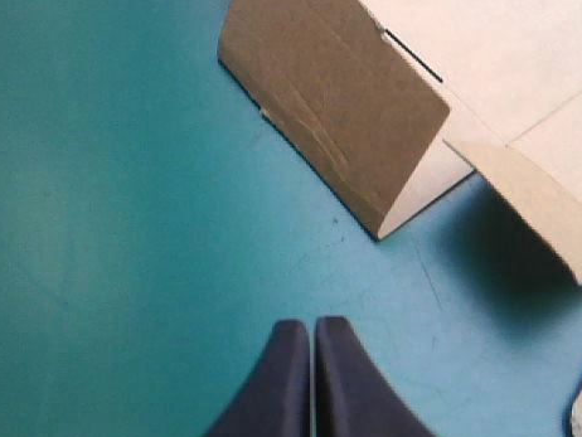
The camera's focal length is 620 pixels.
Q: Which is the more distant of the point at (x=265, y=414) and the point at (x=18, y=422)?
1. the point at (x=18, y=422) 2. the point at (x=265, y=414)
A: 1
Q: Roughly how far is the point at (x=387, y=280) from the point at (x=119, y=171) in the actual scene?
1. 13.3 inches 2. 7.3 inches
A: 2
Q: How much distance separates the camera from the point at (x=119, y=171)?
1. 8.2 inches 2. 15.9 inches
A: 2
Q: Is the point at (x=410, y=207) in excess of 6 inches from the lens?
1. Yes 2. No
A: 1
